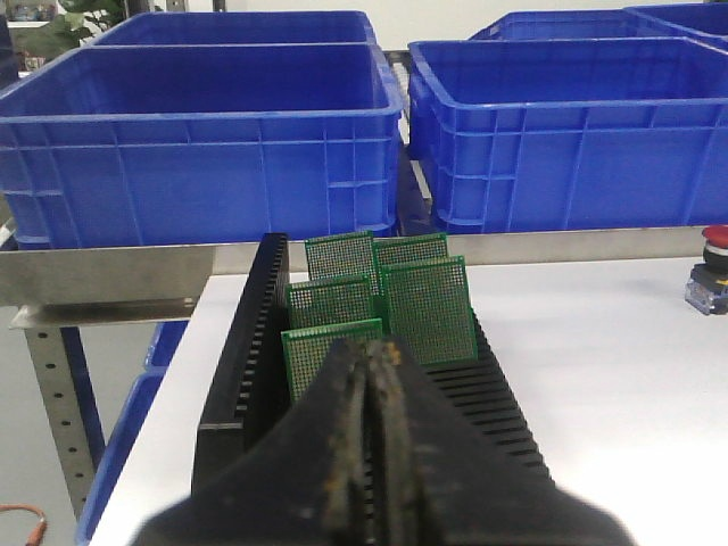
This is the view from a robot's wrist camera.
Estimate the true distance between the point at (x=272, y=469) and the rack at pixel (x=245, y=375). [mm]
Estimated: 227 millimeters.
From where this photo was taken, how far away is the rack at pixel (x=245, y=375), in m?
The depth is 0.289 meters.
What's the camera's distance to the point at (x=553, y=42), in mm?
The point at (x=553, y=42) sits about 828 millimeters away.
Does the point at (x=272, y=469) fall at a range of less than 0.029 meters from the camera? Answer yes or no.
no
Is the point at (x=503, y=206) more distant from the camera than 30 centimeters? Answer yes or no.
yes
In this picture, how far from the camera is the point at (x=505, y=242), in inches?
Close to 24.7 inches.
